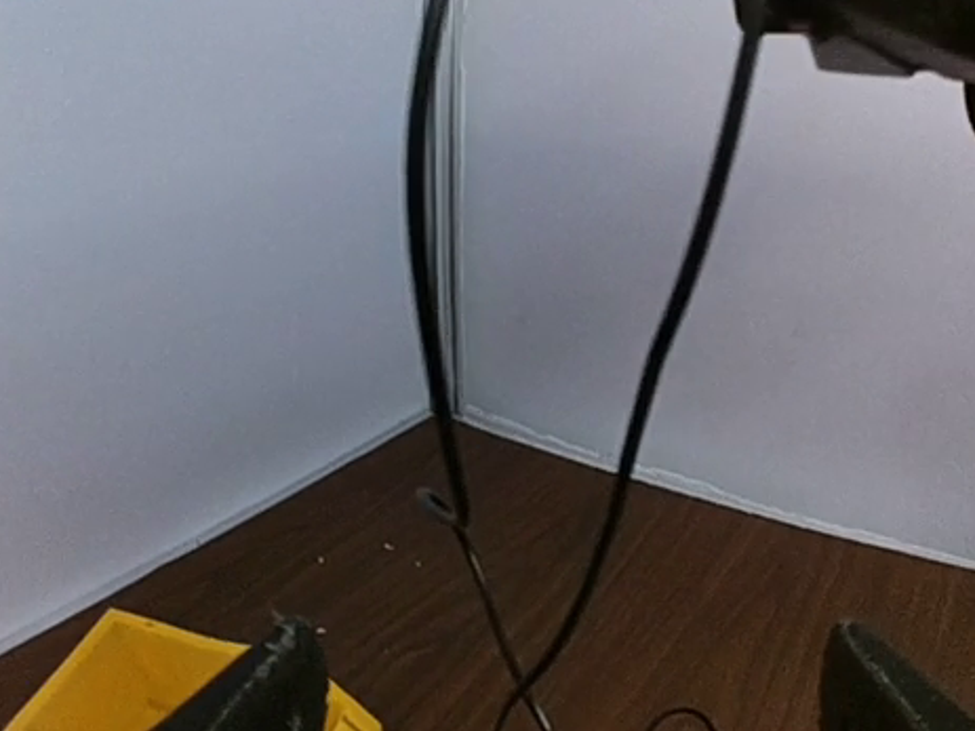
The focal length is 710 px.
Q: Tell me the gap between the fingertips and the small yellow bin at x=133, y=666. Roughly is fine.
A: Approximately 40 cm.
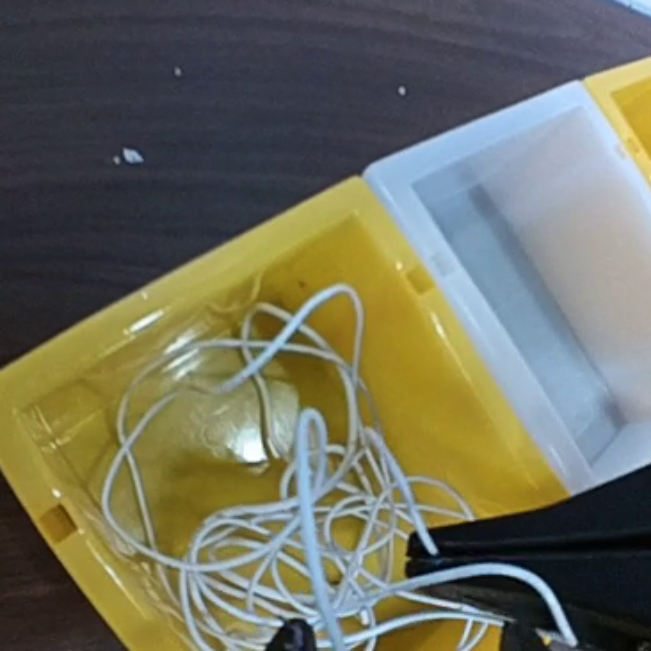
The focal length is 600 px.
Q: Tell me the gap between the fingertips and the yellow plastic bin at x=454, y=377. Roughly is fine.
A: Approximately 9 cm.
